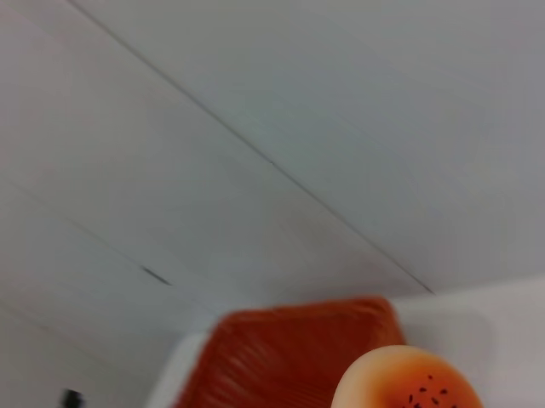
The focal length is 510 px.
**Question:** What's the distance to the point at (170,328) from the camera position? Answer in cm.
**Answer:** 79.1

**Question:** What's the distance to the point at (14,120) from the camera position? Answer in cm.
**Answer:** 50.9

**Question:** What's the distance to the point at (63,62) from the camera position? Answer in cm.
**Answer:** 42.2

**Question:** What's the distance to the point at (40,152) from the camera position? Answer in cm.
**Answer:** 53.7

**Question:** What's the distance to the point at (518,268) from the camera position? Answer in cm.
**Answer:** 42.4

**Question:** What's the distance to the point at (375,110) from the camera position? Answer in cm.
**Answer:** 35.4

